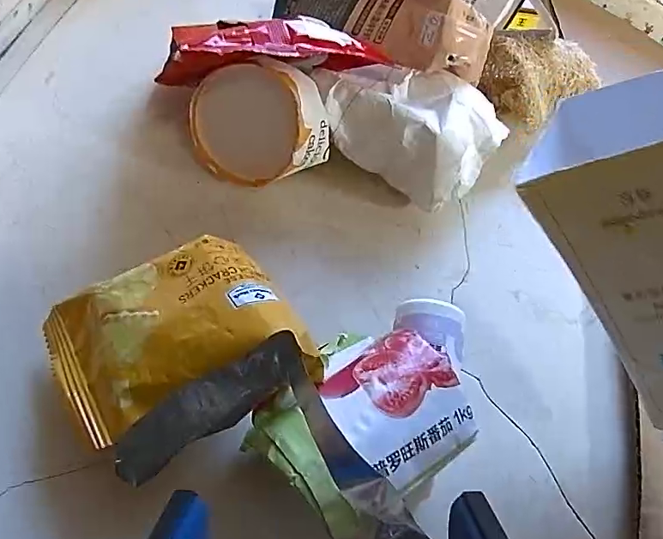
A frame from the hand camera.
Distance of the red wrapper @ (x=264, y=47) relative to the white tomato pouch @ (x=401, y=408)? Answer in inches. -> 5.1 inches
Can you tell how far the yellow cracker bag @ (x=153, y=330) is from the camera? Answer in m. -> 0.134 meters
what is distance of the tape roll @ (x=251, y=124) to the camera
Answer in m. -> 0.195 meters
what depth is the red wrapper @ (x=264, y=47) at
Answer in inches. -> 6.9 inches
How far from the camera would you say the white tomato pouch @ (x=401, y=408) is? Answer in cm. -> 14.6 centimeters
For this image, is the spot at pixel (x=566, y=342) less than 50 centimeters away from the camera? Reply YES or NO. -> YES
